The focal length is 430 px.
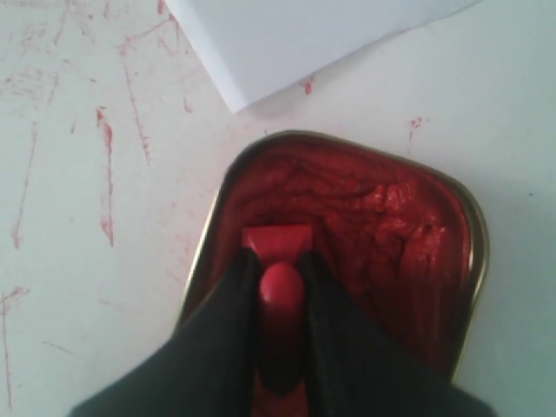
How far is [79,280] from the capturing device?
0.148m

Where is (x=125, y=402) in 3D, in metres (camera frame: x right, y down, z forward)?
(-0.021, 0.030, 0.060)

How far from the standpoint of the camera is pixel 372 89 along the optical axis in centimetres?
15.2

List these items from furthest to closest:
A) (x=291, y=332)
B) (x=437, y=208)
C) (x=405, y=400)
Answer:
(x=437, y=208) → (x=291, y=332) → (x=405, y=400)

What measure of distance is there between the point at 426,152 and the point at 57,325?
0.463 feet

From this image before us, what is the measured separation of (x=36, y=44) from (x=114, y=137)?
40 millimetres

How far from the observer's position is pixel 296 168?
0.444 feet

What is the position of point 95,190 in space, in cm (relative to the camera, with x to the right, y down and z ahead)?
(-6.2, 0.0, 14.7)

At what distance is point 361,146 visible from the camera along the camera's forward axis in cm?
14.9

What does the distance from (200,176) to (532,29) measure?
13.2 centimetres

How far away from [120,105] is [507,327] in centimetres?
15.7

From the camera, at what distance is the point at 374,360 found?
0.070 meters

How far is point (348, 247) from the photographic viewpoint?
0.135m

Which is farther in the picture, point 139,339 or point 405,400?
point 139,339

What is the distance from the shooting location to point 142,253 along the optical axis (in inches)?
5.83

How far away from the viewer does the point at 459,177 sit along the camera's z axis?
0.499ft

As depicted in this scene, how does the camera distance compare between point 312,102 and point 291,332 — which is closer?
point 291,332

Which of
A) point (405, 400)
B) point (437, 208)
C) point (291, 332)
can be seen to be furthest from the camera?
point (437, 208)

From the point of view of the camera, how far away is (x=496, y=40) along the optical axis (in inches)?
6.16

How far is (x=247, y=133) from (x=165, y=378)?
9.6 centimetres

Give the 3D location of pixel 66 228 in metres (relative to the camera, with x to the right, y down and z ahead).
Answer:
(-0.072, 0.013, 0.147)

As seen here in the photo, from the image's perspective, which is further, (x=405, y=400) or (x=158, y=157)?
(x=158, y=157)
